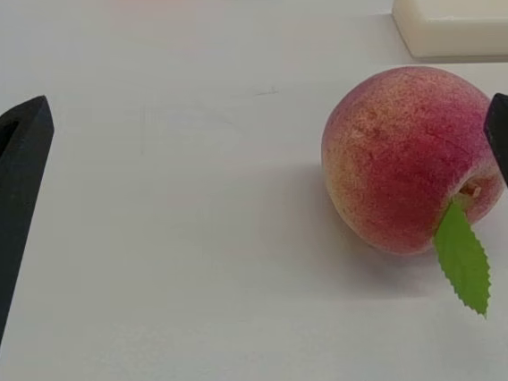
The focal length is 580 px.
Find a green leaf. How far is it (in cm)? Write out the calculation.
Pixel: (463, 258)
Opposite edges: (443, 219), (487, 307)
Apparent span = sqrt((487 - 443)**2 + (307 - 219)**2) = 98 px
True span ~ 3.5 cm
Depth = focal length * true span / apparent span = 580 * 3.5 / 98 = 20.7 cm
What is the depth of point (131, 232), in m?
0.257
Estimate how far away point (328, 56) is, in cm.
36.1
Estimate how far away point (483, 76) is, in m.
0.343
